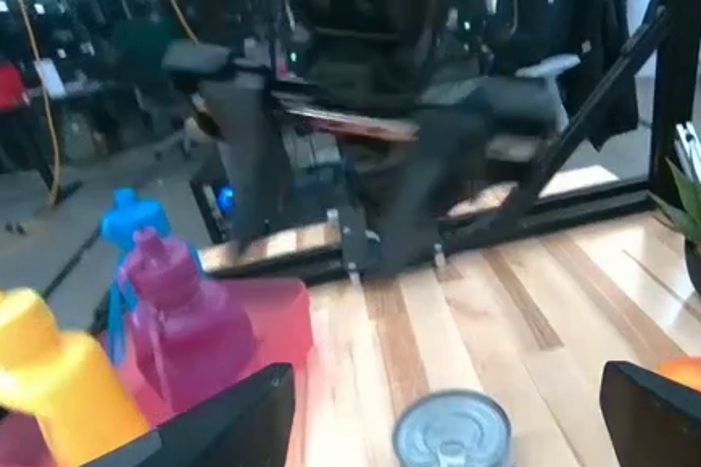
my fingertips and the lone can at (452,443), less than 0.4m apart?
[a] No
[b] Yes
b
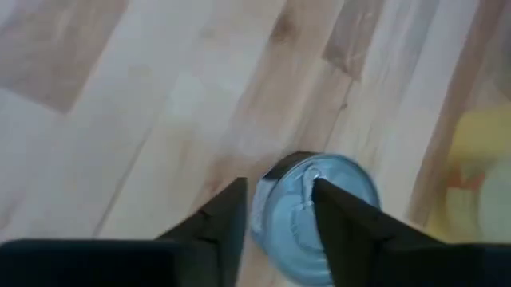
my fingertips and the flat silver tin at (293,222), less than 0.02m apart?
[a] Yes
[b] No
b
